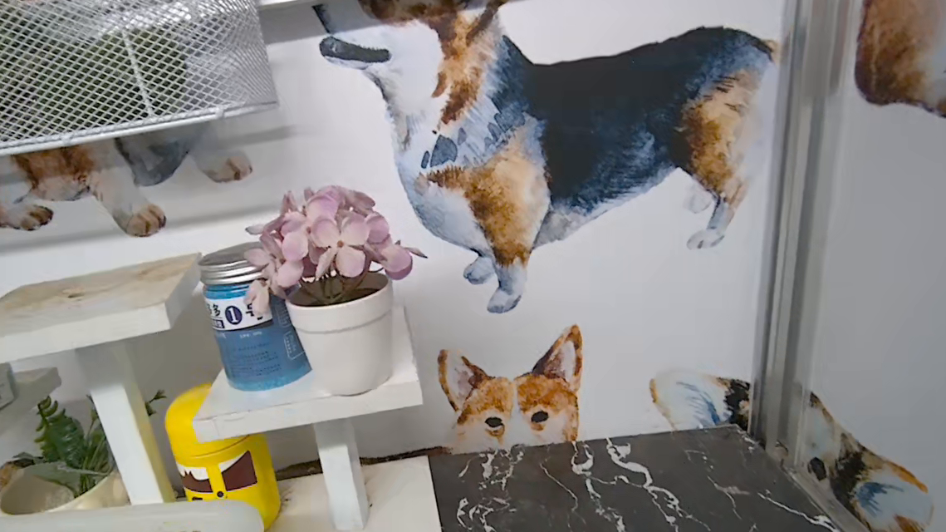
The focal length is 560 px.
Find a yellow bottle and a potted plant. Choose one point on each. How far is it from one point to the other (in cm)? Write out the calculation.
Yellow bottle: pixel (227, 469), depth ≈ 44.1 cm
Potted plant: pixel (327, 258), depth ≈ 32.7 cm
Offset across the image ≈ 16.9 cm
Depth offset = 44.1 − 32.7 = 11.4 cm
Total distance = √(offset across the image² + depth offset²) = √(16.9² + 11.4²) = 20.4 cm
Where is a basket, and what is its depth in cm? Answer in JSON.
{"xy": [61, 43], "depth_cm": 38.8}
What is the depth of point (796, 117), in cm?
44.2
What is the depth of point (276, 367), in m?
0.380
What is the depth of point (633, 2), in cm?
46.1
